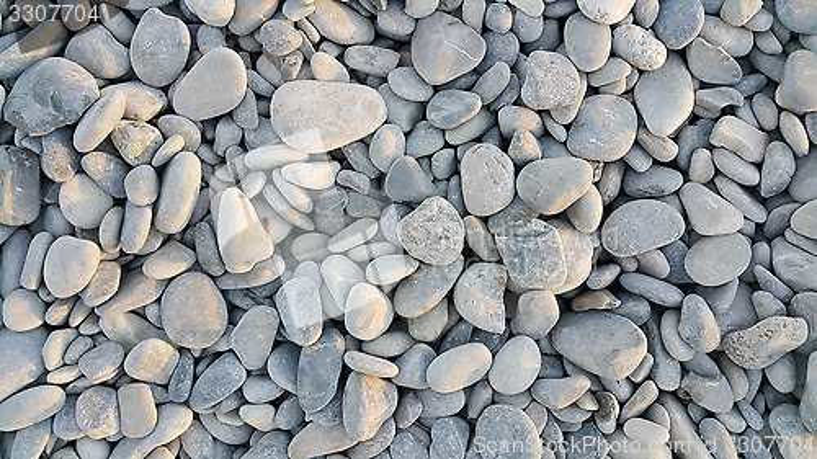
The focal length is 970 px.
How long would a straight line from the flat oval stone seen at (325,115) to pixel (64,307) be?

19.8 cm

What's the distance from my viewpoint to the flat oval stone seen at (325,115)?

60.2 cm

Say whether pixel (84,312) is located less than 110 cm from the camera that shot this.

yep

